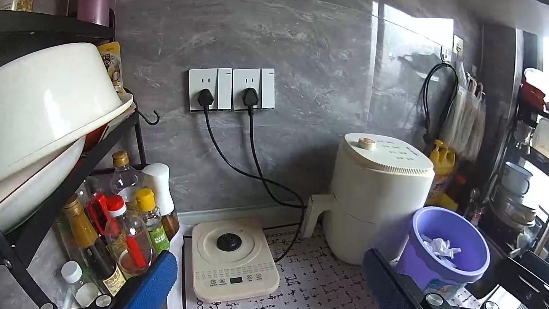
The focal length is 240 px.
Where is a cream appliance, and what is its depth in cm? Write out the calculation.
Position in the image: (233, 264)
Edge pixels: (192, 264), (272, 255)
Size in pixels = sqrt((272 - 192)^2 + (264 - 255)^2) = 81 px
Physical size ≈ 17.0 cm
Distance = focal length * physical size / size in pixels = 240 * 17.0 / 81 = 50.4 cm
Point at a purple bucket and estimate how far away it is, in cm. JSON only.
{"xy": [417, 263], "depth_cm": 33.5}
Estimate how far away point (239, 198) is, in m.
0.580
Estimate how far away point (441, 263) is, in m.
0.283
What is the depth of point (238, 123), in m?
0.487
